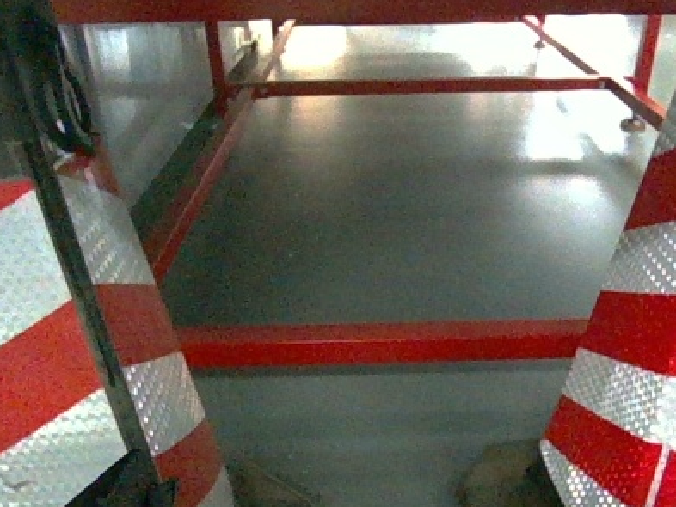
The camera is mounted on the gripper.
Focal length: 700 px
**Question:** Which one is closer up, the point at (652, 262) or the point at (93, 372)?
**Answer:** The point at (93, 372).

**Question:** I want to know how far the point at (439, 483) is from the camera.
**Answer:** 0.816 m.

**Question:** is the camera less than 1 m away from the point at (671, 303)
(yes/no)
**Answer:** Yes.

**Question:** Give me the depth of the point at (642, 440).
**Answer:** 0.530 m.

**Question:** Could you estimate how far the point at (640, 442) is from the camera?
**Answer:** 0.532 m.

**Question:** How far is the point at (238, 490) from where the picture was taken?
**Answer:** 0.738 m.

